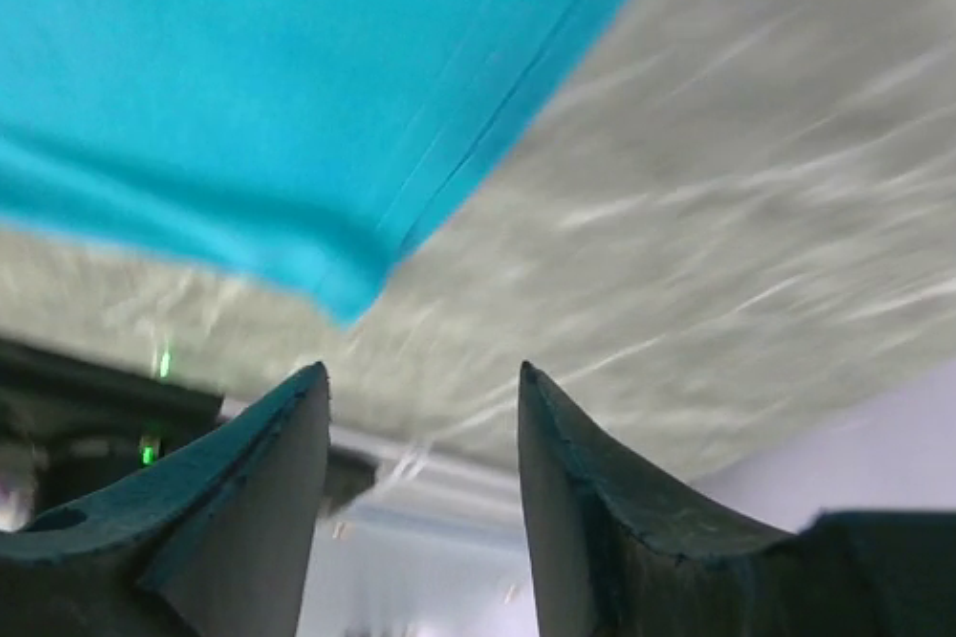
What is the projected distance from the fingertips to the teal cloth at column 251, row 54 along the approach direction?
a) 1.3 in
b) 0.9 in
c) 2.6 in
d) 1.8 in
c
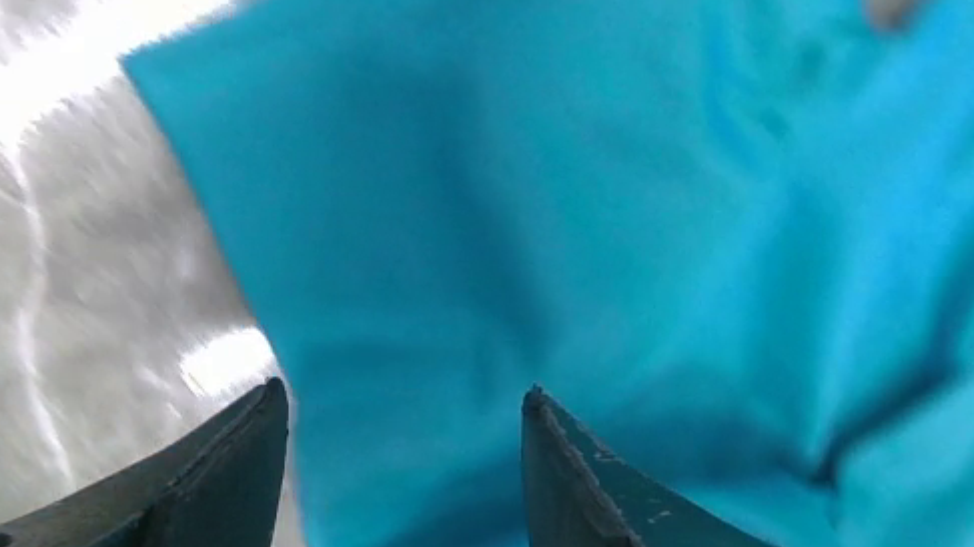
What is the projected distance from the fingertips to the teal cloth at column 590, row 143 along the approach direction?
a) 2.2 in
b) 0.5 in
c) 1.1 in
a
